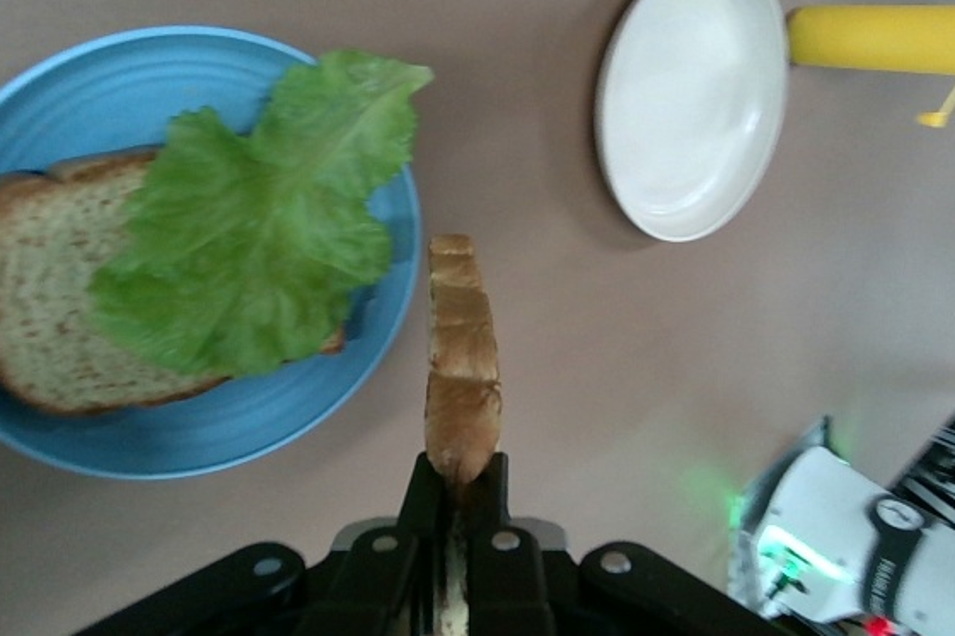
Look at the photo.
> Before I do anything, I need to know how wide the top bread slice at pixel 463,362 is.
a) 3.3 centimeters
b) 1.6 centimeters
b
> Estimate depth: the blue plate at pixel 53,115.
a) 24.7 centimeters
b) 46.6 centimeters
a
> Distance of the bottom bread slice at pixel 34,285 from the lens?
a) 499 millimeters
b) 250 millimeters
b
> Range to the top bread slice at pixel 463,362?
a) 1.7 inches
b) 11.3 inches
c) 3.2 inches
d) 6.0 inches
d
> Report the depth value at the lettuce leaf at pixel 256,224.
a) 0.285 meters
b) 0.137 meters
a
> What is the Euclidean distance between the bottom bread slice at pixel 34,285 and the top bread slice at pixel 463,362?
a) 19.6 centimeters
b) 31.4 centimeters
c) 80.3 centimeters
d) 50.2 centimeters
a
